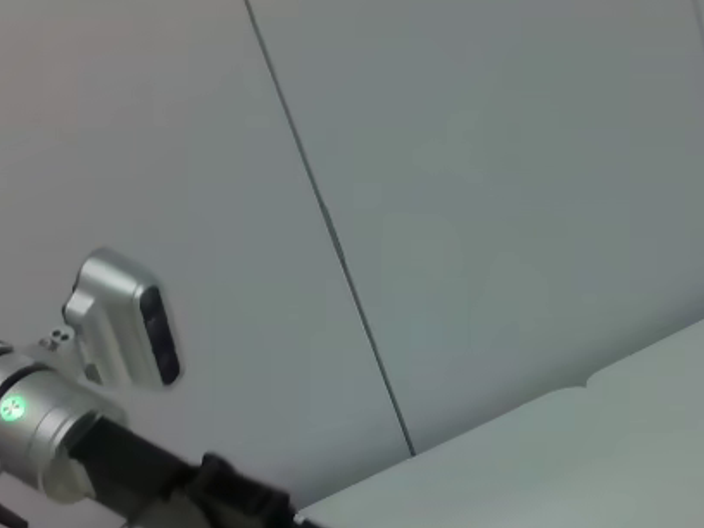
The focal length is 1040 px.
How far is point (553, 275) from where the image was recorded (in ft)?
3.042

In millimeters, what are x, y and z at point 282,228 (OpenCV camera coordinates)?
(-57, -29, 858)

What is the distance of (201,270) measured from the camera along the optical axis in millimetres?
847

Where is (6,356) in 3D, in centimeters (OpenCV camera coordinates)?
(-17.7, 4.8, 55.2)

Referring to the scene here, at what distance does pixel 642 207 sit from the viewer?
94.1 cm

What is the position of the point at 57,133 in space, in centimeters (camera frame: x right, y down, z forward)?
(-21.7, -9.6, 80.4)

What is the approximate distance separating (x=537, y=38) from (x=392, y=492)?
39.9 cm

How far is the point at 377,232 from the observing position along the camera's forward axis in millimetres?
878

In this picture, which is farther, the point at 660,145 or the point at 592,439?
the point at 660,145

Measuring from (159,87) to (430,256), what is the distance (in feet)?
0.849

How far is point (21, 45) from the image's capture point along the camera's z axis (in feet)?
2.589

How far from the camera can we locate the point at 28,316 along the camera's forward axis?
0.821m

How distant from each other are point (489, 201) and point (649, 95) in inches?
6.88

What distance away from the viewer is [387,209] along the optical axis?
878mm

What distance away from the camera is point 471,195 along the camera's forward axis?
2.938 ft

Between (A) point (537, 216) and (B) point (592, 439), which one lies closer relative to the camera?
(B) point (592, 439)

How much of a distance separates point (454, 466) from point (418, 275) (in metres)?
0.167

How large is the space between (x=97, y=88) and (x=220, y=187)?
4.51 inches

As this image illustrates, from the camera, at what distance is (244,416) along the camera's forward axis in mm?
875

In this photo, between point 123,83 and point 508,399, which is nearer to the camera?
point 123,83

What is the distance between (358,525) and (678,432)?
0.827 ft
